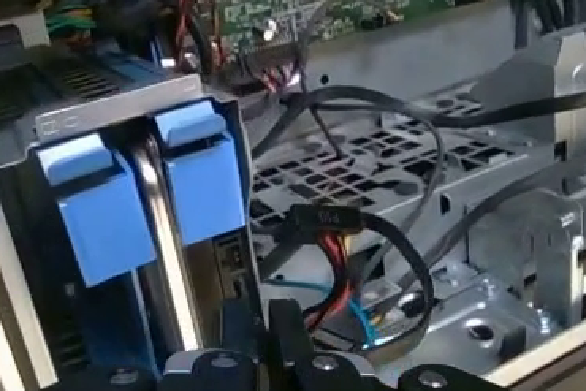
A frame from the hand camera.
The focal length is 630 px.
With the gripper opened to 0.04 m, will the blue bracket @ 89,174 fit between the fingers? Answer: Yes
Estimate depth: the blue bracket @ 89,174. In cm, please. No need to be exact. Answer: About 17 cm.
